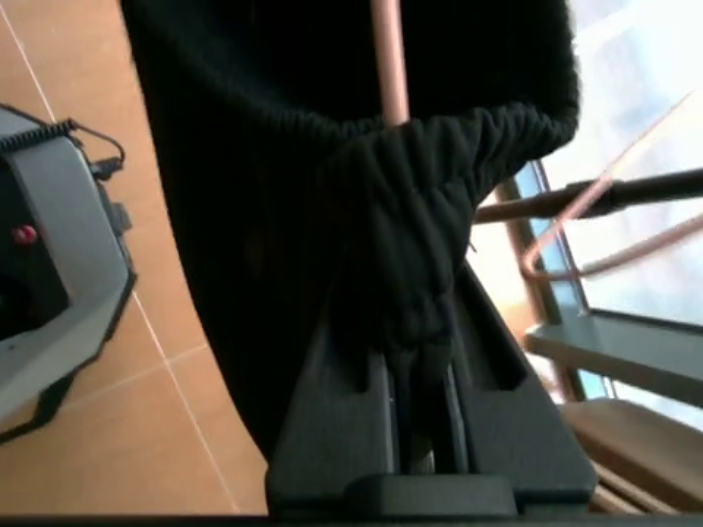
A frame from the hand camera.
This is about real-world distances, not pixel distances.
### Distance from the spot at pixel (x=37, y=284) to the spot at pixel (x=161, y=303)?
~33.1cm.

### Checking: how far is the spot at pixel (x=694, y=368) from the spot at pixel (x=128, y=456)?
~124.8cm.

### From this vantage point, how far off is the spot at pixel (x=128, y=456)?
~108.4cm.

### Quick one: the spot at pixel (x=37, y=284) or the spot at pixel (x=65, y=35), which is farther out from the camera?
The spot at pixel (x=65, y=35).

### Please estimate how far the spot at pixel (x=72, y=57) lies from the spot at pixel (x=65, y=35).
~4.6cm.

